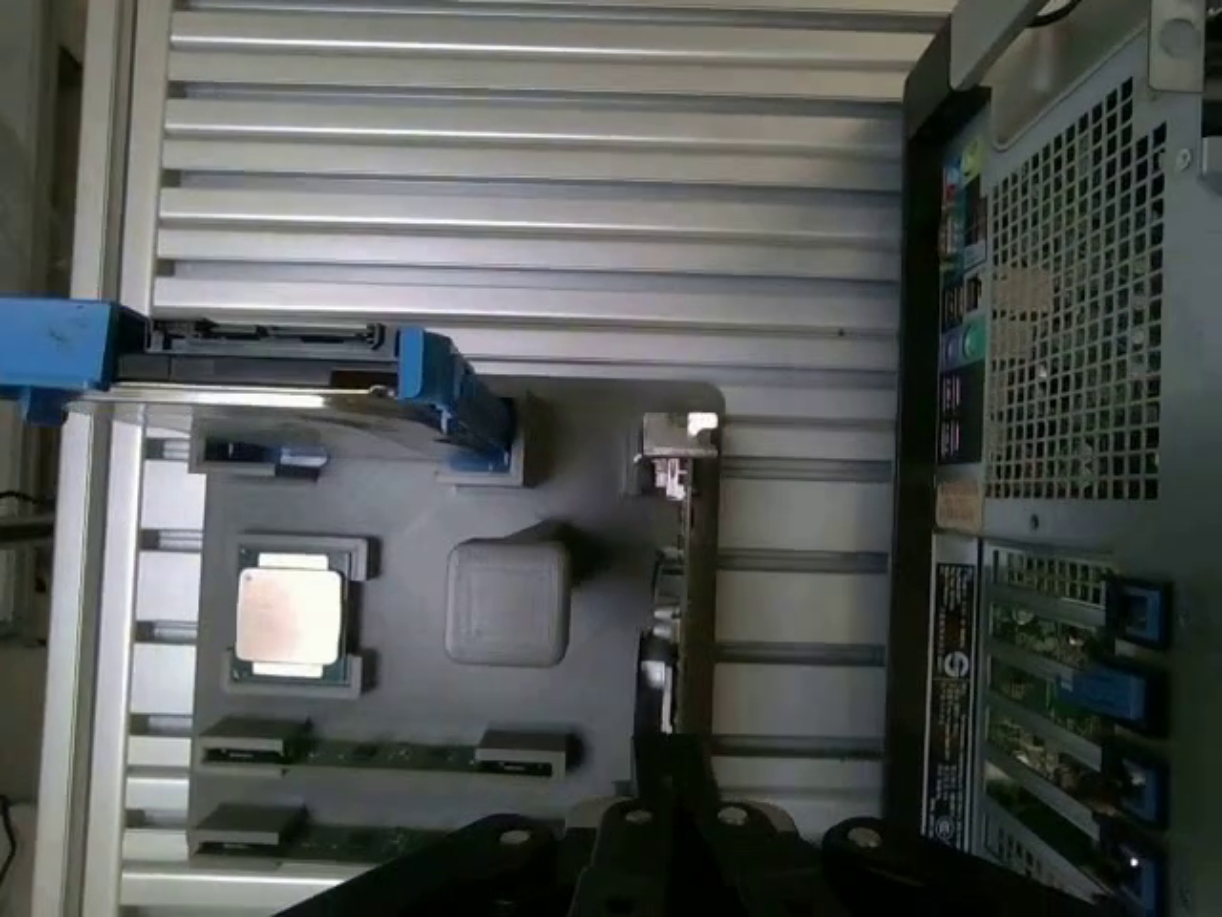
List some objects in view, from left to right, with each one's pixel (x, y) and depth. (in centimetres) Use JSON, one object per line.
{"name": "computer processor", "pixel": [289, 621], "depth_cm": 29.6}
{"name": "gray square block", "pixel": [508, 600], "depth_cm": 17.4}

